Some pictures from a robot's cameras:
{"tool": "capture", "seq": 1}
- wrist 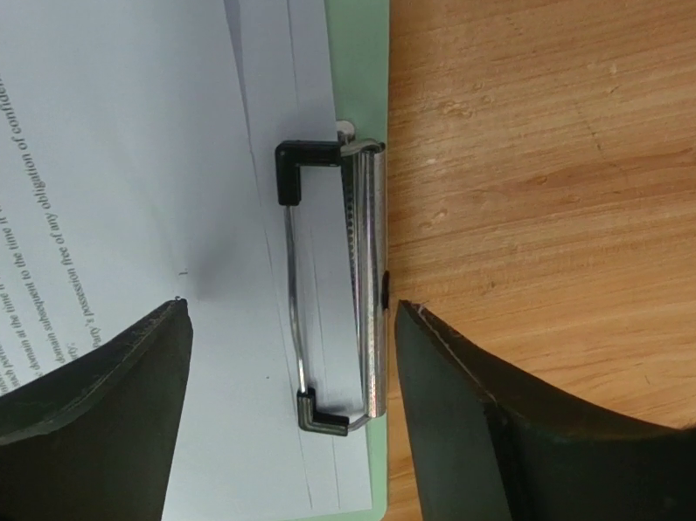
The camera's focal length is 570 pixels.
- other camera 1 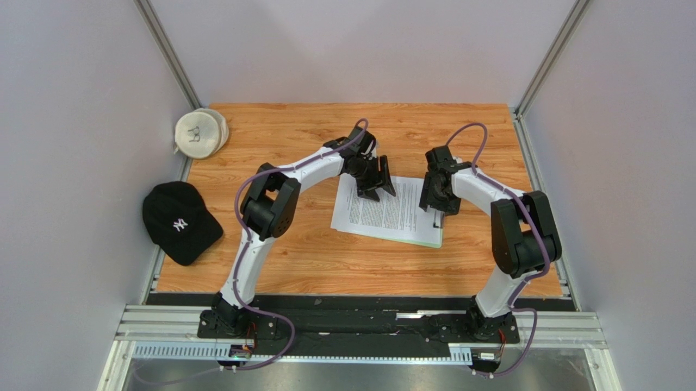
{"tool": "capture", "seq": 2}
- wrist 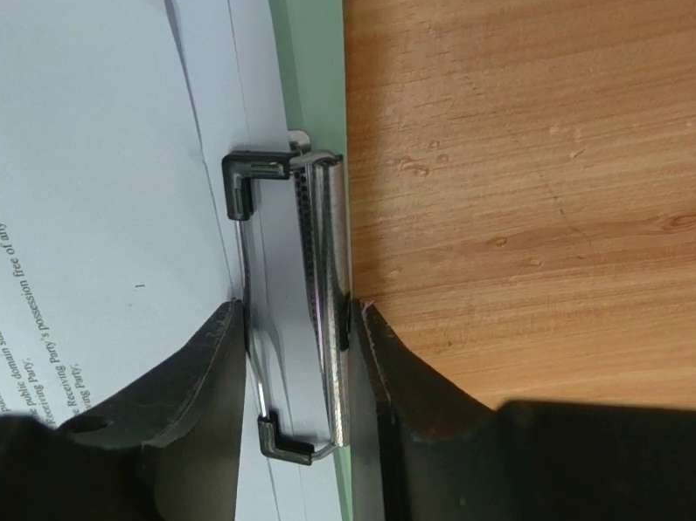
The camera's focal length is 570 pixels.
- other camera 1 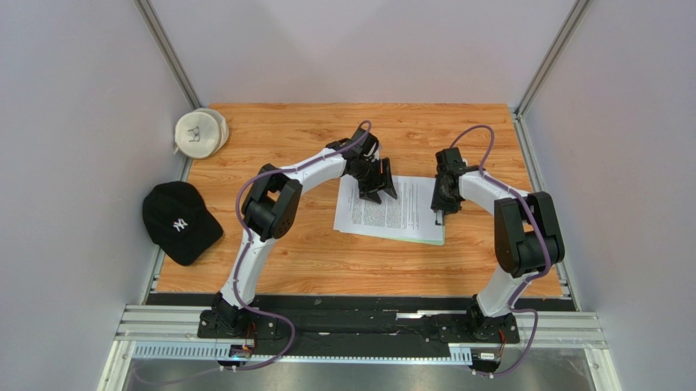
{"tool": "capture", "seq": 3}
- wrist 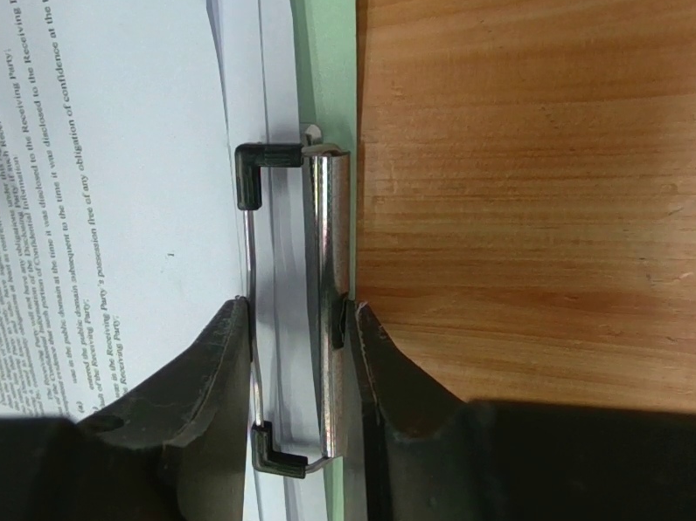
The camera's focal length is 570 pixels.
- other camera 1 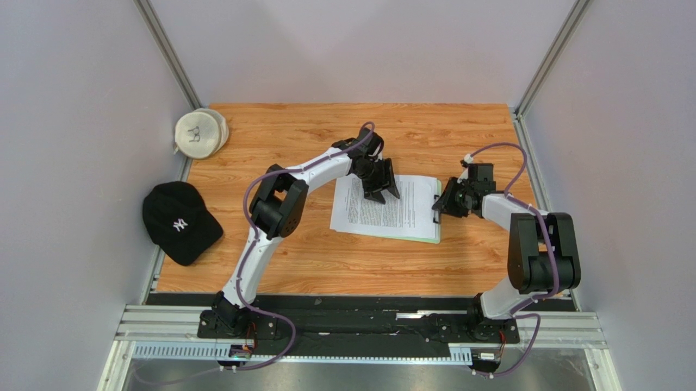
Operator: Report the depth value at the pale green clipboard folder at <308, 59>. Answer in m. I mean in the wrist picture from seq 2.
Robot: 0.119 m
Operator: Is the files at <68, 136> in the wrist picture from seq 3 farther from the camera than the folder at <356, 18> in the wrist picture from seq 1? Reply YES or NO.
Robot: YES
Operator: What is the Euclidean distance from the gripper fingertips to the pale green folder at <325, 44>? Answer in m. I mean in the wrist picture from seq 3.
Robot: 0.068 m
